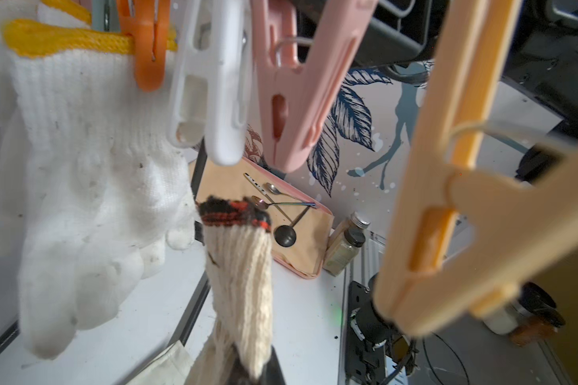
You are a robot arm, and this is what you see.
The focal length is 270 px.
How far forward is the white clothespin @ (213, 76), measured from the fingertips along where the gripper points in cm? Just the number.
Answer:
1.4
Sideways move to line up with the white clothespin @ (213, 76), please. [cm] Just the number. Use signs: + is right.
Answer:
-1.0
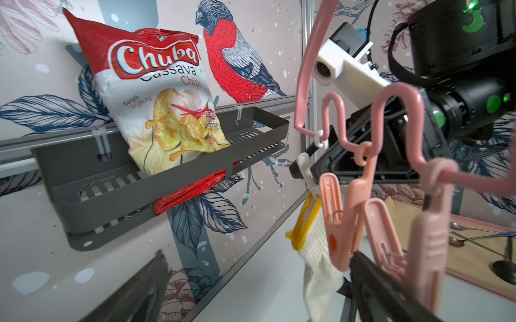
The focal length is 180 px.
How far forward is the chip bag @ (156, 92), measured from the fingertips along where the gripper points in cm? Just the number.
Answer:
19.6
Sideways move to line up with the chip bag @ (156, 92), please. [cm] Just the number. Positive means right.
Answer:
-13.7
